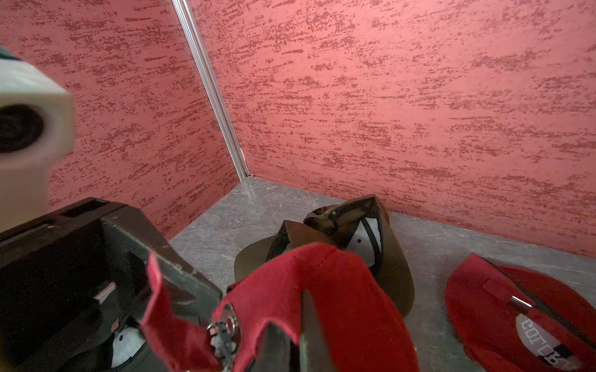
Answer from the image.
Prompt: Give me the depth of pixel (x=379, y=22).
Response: 14.8 inches

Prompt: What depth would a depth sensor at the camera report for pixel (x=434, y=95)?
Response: 15.3 inches

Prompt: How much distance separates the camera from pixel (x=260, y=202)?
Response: 28.6 inches

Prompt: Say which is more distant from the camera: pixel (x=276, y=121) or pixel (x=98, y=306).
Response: pixel (x=276, y=121)

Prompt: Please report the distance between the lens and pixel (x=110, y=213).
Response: 5.2 inches

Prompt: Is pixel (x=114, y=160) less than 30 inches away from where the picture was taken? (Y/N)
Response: Y

